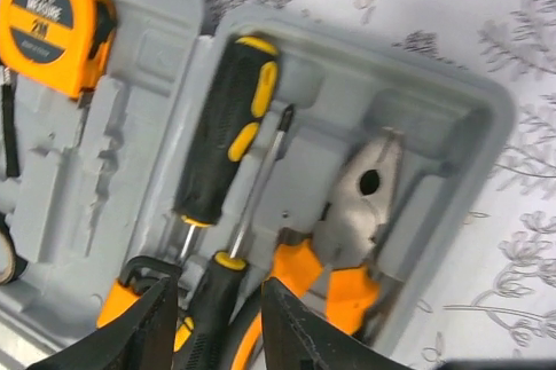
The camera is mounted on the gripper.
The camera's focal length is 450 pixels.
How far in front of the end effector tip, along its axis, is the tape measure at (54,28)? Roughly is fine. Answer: About 13 centimeters.
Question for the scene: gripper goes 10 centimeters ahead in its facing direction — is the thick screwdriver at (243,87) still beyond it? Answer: Nope.
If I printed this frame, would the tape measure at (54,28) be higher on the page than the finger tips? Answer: Yep.
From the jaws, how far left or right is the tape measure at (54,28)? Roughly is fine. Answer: Left 8 centimeters.
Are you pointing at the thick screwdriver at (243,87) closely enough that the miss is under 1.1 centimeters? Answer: Nope.
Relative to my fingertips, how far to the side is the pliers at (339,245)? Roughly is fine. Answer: Right 5 centimeters.
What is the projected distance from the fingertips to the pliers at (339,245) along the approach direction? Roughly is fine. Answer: About 3 centimeters.
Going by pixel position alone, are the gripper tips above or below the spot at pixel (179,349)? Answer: Above.
